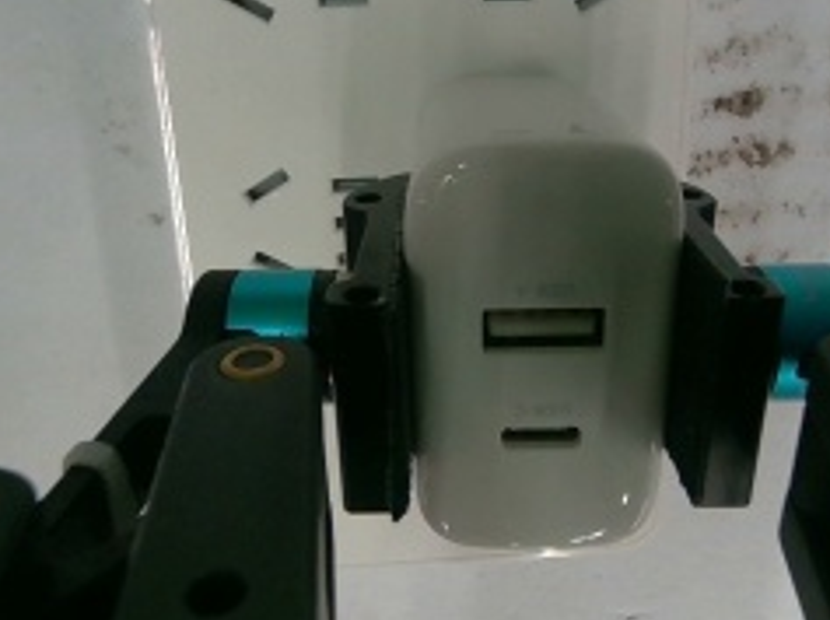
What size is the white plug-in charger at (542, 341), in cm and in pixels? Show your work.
Actual size ≈ 6.9 cm
Edge pixels: (542, 78), (542, 548)
Apparent size = 548 − 78 = 470 px
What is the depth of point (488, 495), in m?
0.096
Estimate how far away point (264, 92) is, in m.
0.120
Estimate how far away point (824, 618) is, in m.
0.070
